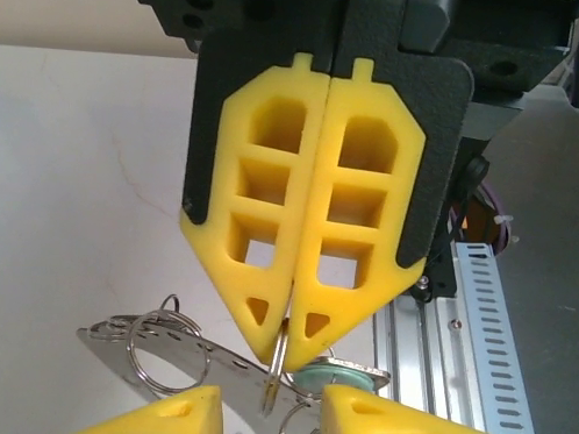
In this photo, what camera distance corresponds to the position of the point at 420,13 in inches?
3.32

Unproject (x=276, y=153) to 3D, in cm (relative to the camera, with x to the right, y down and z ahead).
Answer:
(-0.3, -1.2, 9.0)

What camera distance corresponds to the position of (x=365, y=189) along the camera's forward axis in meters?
0.089

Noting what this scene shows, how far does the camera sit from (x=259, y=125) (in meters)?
0.093

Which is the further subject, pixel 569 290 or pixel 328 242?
pixel 569 290

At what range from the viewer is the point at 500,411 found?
15.23 inches

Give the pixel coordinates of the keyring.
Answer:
(272, 381)

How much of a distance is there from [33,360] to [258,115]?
402 millimetres

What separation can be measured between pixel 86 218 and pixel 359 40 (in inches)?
18.81

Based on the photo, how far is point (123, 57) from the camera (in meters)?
0.703

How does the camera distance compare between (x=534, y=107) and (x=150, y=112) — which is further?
(x=534, y=107)

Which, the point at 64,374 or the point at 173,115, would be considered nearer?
the point at 64,374

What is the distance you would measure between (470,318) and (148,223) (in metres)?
0.345

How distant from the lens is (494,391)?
1.304 feet

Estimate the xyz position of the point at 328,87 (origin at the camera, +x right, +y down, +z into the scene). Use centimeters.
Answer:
(0.7, -2.4, 8.7)

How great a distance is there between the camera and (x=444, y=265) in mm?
472

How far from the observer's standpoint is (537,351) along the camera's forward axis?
427 millimetres
